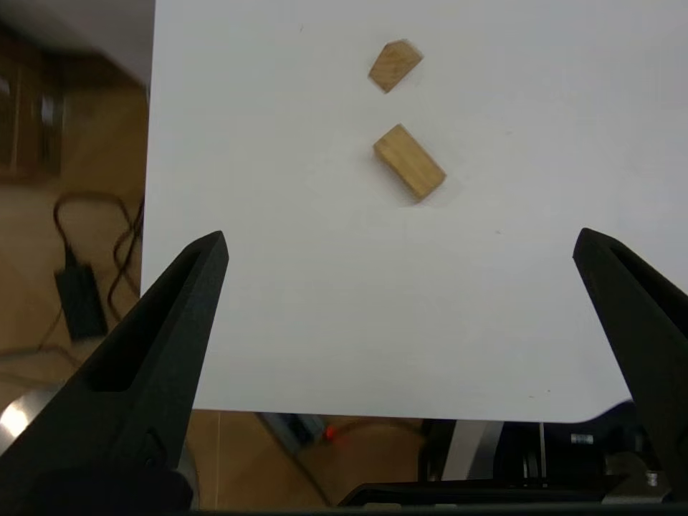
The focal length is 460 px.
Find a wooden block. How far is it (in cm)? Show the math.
Location: (397, 147)
Edges: (384, 134), (434, 189)
Size in pixels = √((434 − 384)² + (189 − 134)²) = 74 px
Physical size ≈ 6.1 cm
Distance from the camera = focal length × physical size / size in pixels = 460 × 6.1 / 74 = 37.9 cm
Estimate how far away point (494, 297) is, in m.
0.406
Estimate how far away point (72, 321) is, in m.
1.116
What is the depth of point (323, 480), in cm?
108.7
